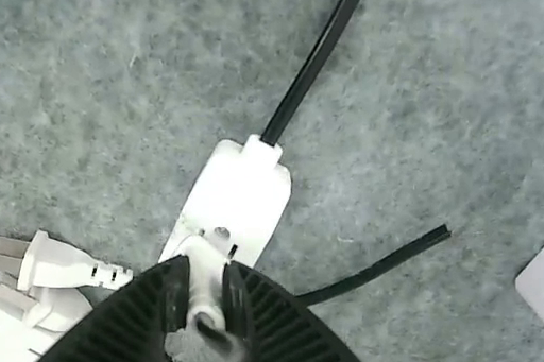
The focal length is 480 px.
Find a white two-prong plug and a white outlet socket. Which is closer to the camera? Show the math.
White two-prong plug: pixel (202, 307), depth ≈ 12.5 cm
White outlet socket: pixel (232, 196), depth ≈ 14.6 cm
Compare the depths: 12.5 < 14.6
Answer: white two-prong plug
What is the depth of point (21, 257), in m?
0.164
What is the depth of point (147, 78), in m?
0.152
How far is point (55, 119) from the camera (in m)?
0.159
